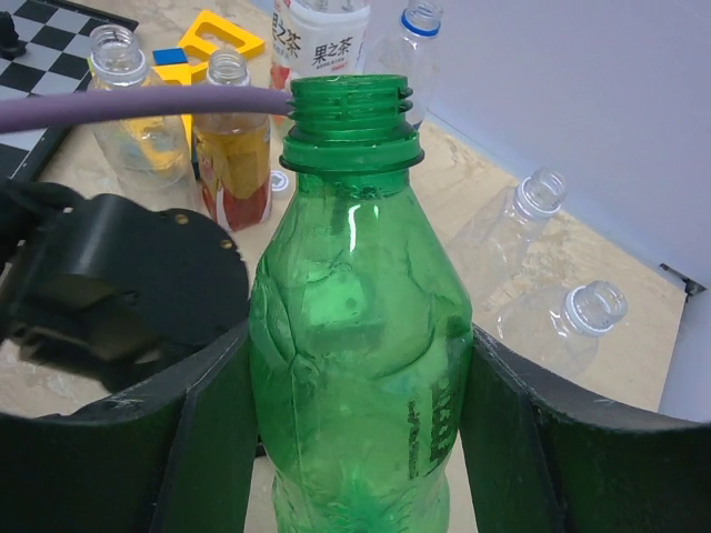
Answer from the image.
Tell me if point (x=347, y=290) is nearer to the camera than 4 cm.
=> no
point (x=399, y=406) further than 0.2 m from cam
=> no
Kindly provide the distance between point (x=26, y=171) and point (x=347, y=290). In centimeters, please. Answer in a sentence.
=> Measured point to point, point (x=26, y=171) and point (x=347, y=290) are 46.1 cm apart.
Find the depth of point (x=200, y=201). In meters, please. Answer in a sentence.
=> Point (x=200, y=201) has a depth from the camera of 0.461 m.
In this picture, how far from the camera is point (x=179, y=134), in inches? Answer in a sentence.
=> From where the picture was taken, point (x=179, y=134) is about 13.0 in away.
